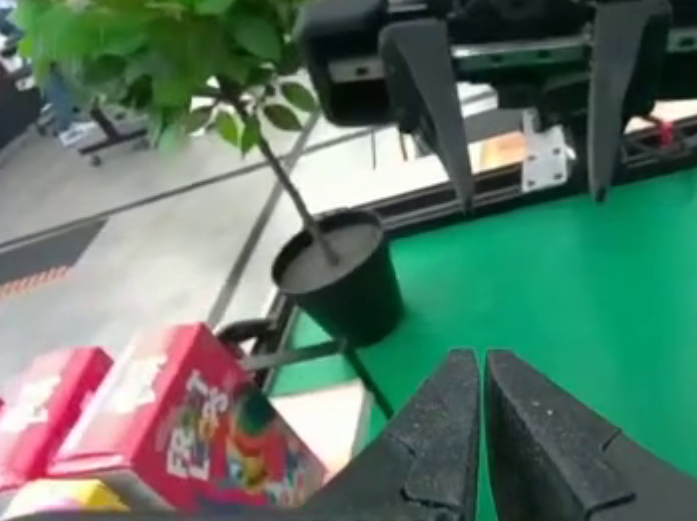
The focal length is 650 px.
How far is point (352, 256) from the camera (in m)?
0.622
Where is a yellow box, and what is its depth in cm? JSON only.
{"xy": [48, 496], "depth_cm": 22.3}
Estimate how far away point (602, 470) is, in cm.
6.5
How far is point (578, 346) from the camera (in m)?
0.548
